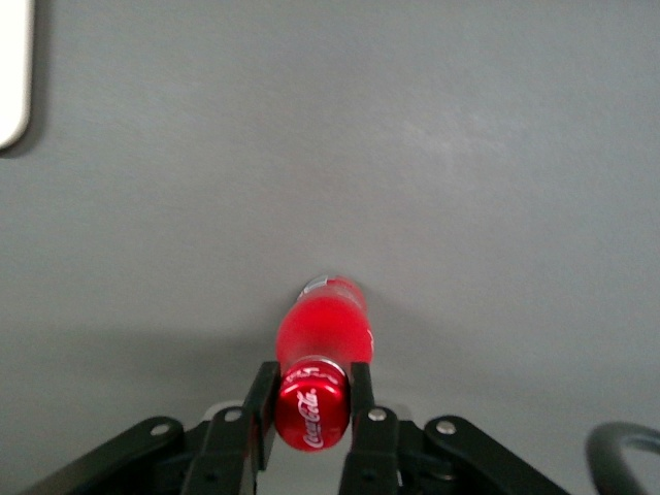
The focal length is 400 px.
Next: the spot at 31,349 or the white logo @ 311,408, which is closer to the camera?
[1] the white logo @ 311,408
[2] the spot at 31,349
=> [1]
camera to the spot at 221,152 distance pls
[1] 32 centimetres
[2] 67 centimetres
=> [1]
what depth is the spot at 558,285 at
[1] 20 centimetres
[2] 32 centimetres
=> [2]
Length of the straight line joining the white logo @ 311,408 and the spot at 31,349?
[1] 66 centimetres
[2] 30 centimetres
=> [2]
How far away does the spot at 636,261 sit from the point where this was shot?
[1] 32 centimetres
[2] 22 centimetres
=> [1]
